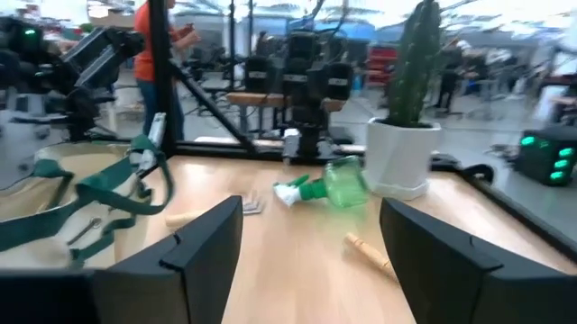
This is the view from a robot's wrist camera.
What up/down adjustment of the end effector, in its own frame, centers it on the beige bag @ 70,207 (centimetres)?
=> The TCP, moving up or down in the gripper's frame to center on the beige bag @ 70,207, needs to go 5.1 cm down.
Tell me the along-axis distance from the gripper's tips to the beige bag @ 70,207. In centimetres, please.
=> Projected onto the approach axis, the distance from the fingertips to the beige bag @ 70,207 comes to 9.2 cm.
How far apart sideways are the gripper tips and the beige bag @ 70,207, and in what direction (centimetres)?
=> Measured left/right from the fingertips, the beige bag @ 70,207 sits 16.9 cm left.
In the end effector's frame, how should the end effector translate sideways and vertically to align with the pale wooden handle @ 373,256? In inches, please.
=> To center the pale wooden handle @ 373,256 on the tool axis, the gripper moves 4.0 in right and 7.5 in down.
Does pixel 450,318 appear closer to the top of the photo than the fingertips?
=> No.
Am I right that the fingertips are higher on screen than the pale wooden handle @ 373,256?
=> Yes.
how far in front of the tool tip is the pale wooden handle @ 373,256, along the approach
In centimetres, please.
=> The gripper's remaining advance to be level with the pale wooden handle @ 373,256 is 21.4 cm.
